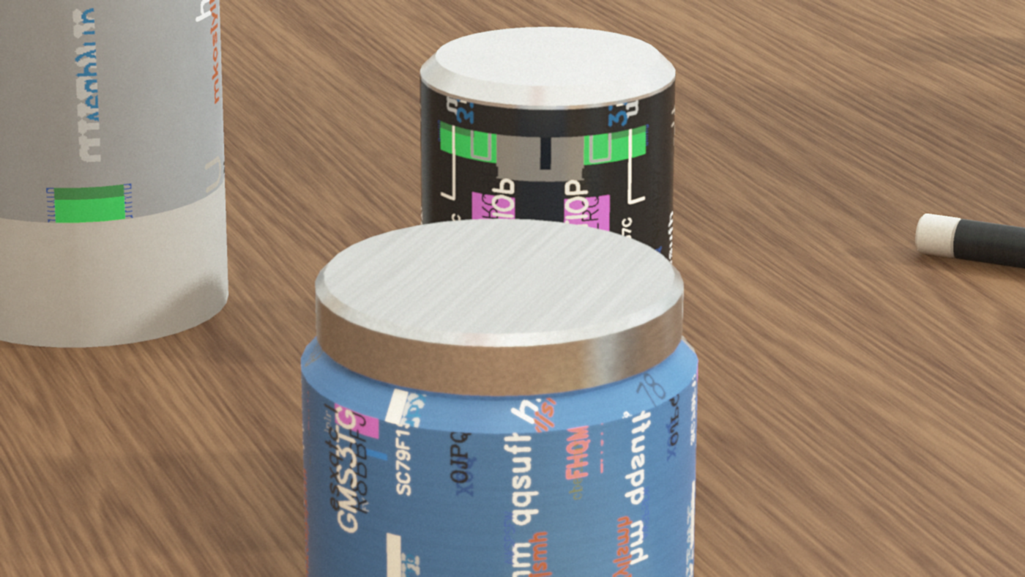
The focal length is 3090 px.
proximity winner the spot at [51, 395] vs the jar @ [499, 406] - The jar @ [499, 406].
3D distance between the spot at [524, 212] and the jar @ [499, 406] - 14.0 centimetres.
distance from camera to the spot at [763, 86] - 122.2 centimetres.
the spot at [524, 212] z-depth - 77.8 centimetres.
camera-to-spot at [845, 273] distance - 100.9 centimetres.
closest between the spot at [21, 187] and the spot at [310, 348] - The spot at [310, 348].
